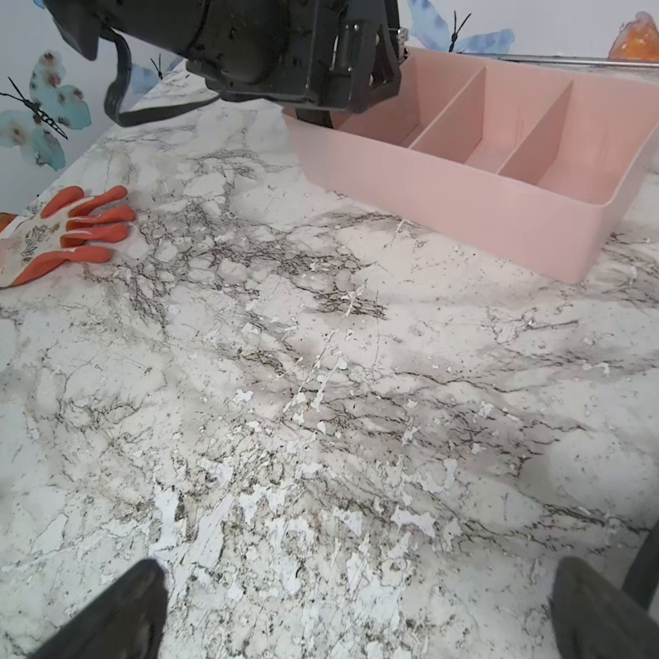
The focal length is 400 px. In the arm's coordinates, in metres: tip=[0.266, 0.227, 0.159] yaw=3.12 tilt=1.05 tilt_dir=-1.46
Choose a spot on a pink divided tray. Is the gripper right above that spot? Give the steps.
Pink divided tray: pixel (489, 155)
Going straight down, the gripper lands at: (411, 609)
Gap right in the image ~ 0.099 m
Gap up in the image ~ 0.340 m
Image right, in the arm's axes = (cos(yaw), sin(yaw)) = (cos(3.12), sin(3.12)) = (-1.000, 0.022)
Image up, in the arm's axes = (-sin(yaw), cos(yaw)) = (-0.022, -1.000)
Move = gap right * image right + gap up * image up = 0.099 * (-1.000, 0.022) + 0.340 * (-0.022, -1.000) = (-0.106, -0.338) m
Goal = tip + move = (0.266, 0.227) + (-0.106, -0.338) = (0.160, -0.111) m
Length of the move = sqrt((-0.106)**2 + (-0.338)**2) = 0.354 m
Lined up (within 0.02 m)? 0.354 >= 0.02, so no
